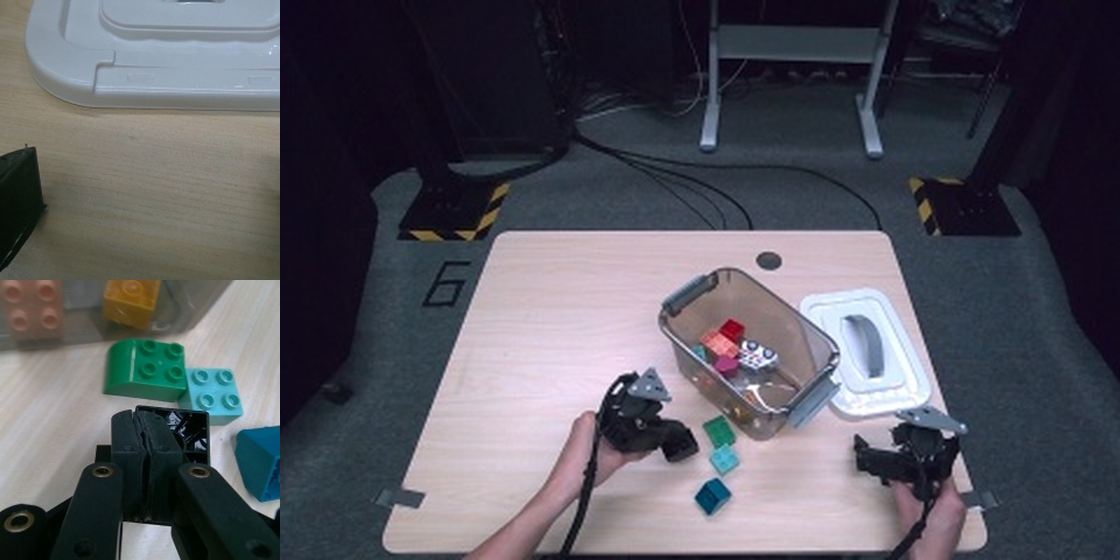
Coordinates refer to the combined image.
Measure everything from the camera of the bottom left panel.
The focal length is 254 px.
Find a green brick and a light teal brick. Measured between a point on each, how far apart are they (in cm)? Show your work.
Green brick: pixel (147, 368), depth ≈ 15.1 cm
Light teal brick: pixel (210, 396), depth ≈ 14.7 cm
Difference in the image plane ≈ 4.0 cm
Depth difference = 15.1 - 14.7 = 0.4 cm
Straight-line distance = √(difference in the image plane² + depth difference²) = √(4.0² + 0.4²) = 4.0 cm
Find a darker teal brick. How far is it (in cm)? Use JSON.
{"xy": [278, 460], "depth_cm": 13.8}
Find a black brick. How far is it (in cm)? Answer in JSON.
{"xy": [189, 425], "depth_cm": 12.2}
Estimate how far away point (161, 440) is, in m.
0.09
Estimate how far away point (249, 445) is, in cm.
14.8
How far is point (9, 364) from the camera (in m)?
0.16
